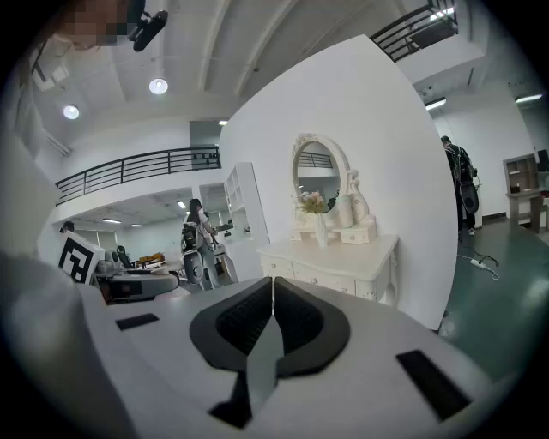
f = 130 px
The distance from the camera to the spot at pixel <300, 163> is 1.07 m.
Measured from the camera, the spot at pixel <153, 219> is 3.58 m away.
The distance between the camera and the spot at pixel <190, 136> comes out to 3.48 m.
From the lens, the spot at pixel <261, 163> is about 1.63 m away.
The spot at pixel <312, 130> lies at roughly 0.87 m from the camera.
